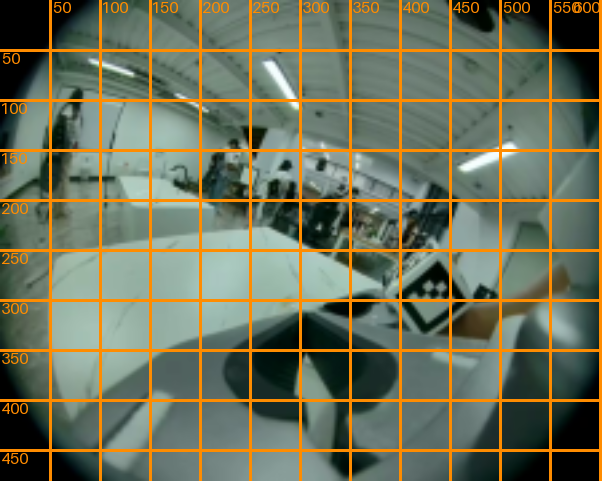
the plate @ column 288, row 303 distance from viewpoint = 0.8 feet
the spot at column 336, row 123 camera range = 8.5 feet
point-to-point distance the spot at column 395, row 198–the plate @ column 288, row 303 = 18.1 feet
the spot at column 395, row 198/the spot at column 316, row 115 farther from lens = the spot at column 395, row 198
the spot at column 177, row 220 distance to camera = 3.0 feet
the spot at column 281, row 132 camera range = 11.3 feet
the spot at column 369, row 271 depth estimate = 8.5 feet
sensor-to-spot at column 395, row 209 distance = 14.6 feet
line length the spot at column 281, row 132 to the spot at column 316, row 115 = 6.0 feet
